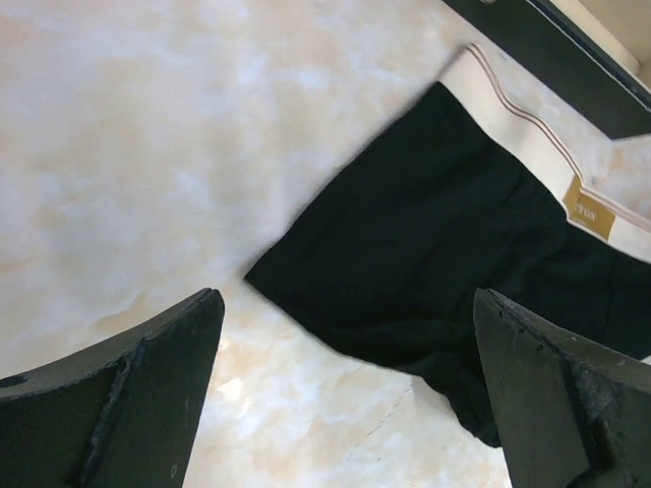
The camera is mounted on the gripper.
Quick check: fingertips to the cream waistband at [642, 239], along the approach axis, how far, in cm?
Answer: Approximately 13.1 cm
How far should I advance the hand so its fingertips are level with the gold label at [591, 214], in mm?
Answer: Approximately 137 mm
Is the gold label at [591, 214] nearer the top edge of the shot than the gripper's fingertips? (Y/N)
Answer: Y
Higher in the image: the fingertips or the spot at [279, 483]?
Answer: The fingertips
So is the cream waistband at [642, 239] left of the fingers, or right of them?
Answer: Right
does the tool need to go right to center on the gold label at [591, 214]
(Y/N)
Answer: Y
